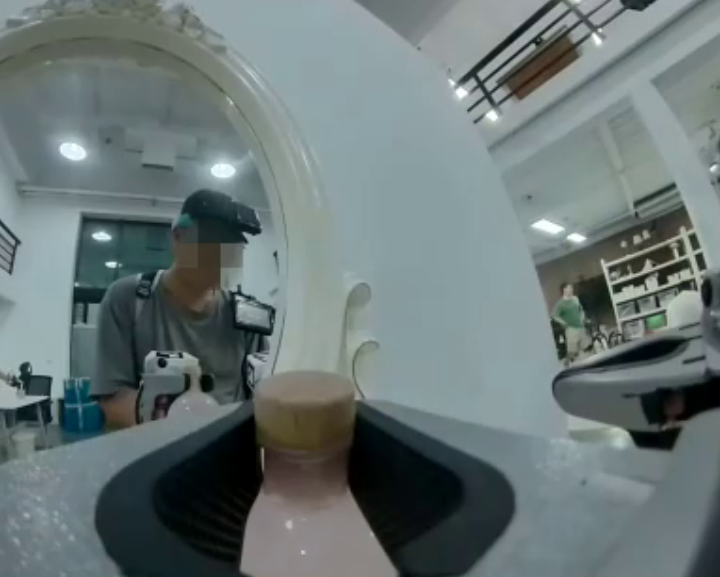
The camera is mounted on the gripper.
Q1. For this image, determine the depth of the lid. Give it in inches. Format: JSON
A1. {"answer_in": 3.5}

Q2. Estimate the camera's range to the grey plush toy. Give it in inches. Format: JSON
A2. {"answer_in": null}

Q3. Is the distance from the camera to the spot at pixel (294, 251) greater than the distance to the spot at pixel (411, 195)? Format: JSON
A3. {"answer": false}

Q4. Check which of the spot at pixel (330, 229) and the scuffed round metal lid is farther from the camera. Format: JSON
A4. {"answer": null}

